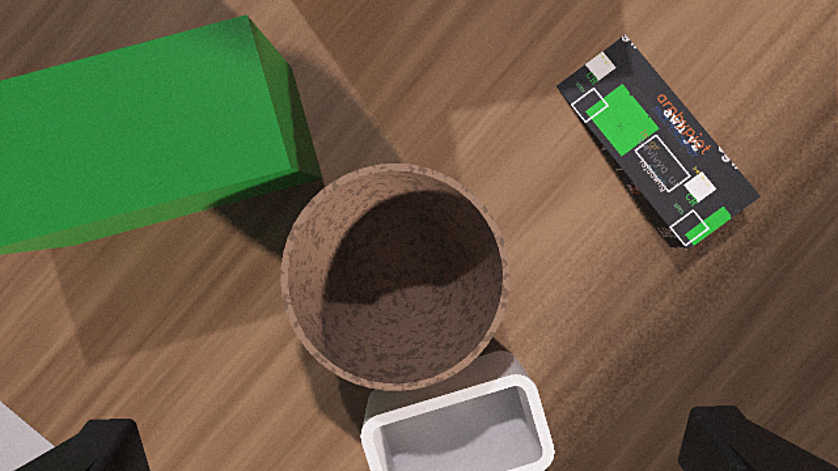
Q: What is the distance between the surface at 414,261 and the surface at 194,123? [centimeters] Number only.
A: 11.7
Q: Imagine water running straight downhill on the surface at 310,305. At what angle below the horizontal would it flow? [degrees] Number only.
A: 80
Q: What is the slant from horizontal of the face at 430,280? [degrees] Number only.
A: 0
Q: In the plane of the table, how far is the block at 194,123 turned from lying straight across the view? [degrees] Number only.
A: 15
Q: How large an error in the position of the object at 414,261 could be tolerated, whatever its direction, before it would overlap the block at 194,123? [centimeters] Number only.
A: 1.3
